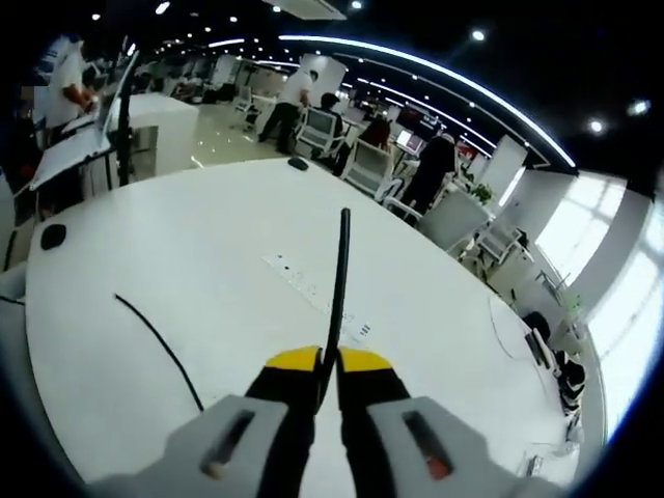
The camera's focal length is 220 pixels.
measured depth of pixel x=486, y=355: 0.432 m
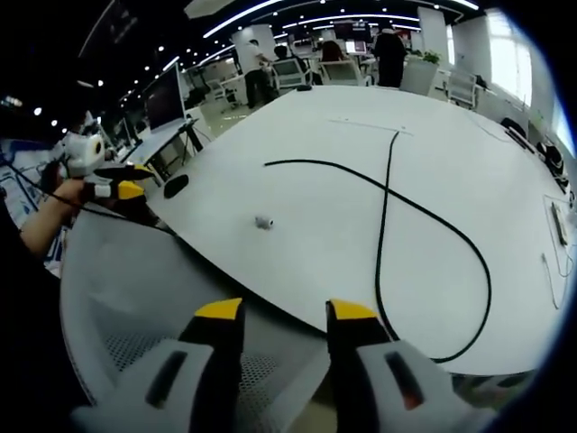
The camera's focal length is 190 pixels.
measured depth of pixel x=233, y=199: 0.419 m
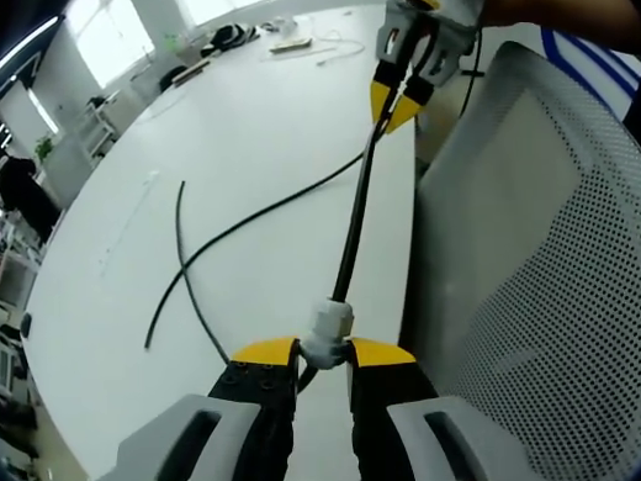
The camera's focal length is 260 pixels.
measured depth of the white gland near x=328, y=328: 0.113 m
